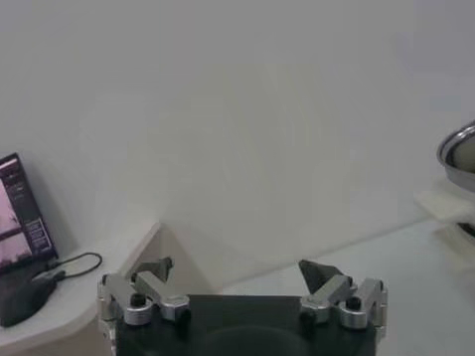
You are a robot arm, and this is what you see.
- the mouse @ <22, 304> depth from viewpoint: 18.7 inches
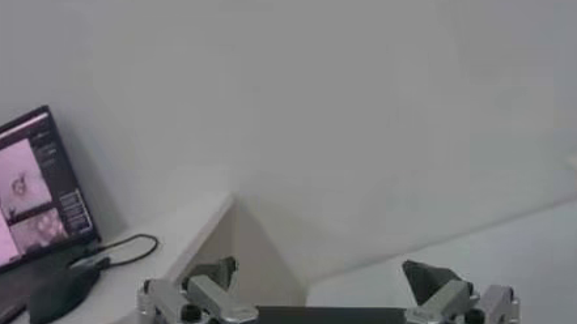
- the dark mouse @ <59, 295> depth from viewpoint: 19.3 inches
